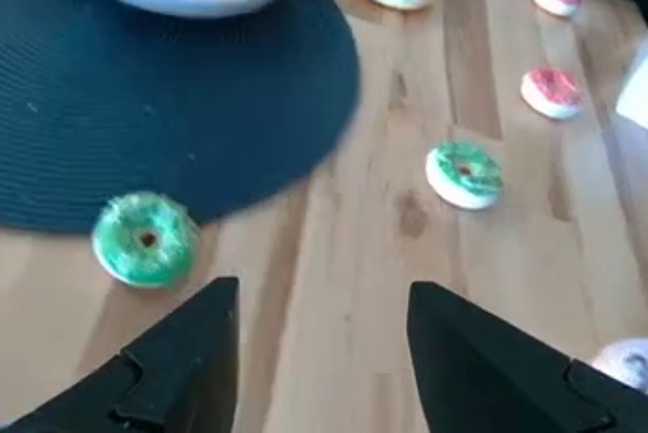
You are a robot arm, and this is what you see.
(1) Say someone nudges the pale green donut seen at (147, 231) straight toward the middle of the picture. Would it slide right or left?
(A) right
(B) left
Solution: A
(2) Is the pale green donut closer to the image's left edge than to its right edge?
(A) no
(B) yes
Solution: B
